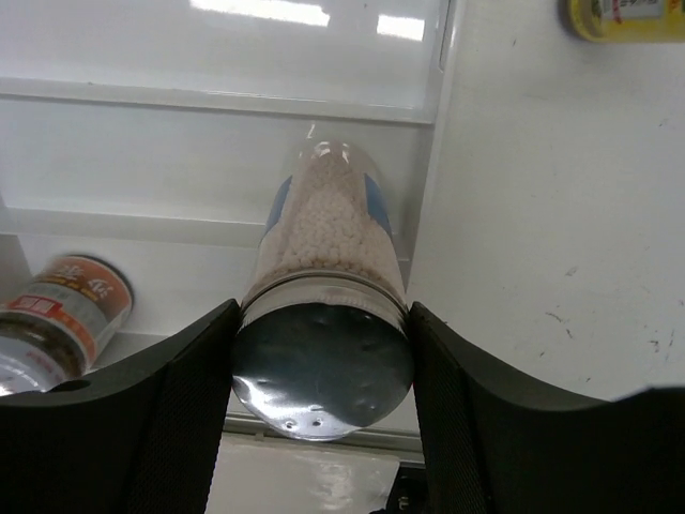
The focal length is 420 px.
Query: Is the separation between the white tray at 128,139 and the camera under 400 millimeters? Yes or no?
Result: yes
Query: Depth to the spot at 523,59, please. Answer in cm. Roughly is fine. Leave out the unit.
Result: 22
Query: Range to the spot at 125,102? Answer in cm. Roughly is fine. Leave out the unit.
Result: 23
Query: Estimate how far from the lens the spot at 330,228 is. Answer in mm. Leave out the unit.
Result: 142
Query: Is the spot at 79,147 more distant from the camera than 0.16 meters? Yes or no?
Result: yes
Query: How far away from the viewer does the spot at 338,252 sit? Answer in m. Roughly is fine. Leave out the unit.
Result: 0.13
